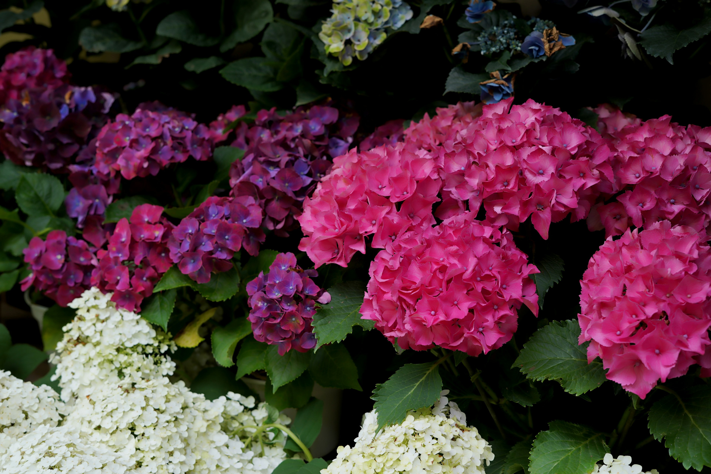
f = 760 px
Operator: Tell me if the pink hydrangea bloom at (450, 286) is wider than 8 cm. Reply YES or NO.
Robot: YES.
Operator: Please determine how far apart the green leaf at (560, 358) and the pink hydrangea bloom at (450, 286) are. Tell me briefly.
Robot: Somewhere around 12.2 cm.
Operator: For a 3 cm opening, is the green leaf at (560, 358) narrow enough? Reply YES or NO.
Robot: NO.
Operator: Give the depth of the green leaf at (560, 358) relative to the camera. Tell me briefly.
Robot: Somewhere near 68.2 cm.
